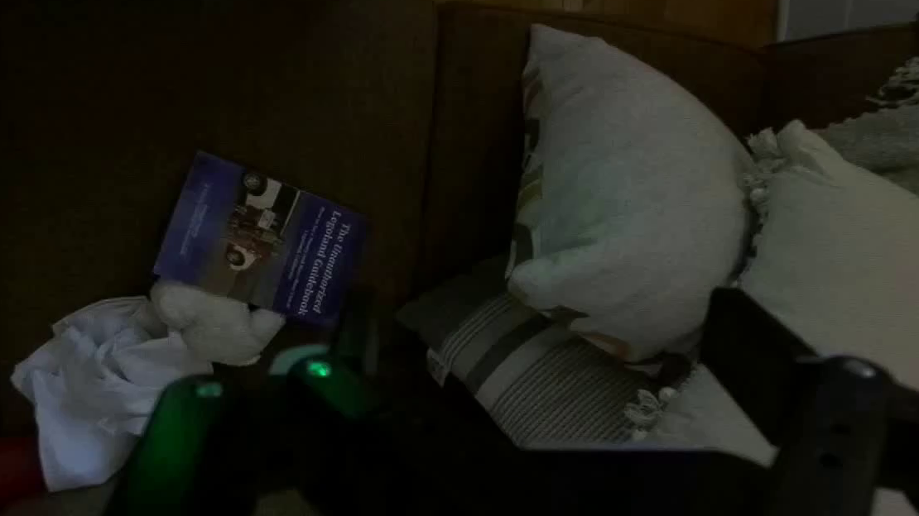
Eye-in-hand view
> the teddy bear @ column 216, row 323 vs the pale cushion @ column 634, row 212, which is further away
The teddy bear
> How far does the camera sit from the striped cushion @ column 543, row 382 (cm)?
72.1 centimeters
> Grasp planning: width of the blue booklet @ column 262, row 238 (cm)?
15.2 centimeters
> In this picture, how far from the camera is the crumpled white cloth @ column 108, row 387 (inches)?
27.1 inches
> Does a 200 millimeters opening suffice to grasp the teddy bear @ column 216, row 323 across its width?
Yes
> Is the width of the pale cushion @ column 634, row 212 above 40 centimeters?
No
